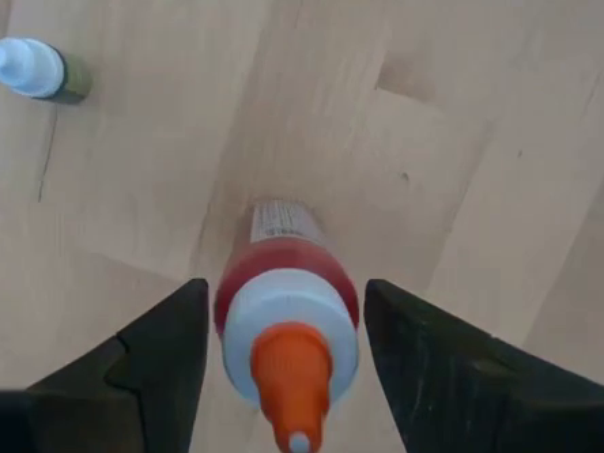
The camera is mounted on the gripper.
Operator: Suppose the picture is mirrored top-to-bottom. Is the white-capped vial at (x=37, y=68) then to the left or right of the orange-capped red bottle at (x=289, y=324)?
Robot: left
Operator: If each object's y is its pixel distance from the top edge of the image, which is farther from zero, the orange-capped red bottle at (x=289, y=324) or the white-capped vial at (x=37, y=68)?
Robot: the orange-capped red bottle
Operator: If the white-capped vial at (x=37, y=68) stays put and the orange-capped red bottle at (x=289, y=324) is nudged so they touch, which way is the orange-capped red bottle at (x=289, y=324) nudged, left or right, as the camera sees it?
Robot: left
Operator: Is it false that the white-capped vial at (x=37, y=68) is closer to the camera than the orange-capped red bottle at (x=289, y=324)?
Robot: yes
